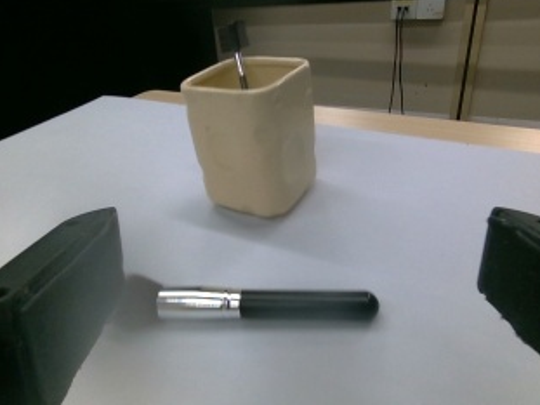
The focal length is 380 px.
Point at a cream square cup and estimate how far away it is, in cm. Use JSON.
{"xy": [252, 131], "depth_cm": 25.8}
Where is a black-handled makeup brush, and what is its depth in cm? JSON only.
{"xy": [233, 33], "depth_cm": 31.7}
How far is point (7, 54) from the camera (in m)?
0.851
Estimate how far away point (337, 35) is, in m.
1.461
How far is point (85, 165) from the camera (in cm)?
43.9
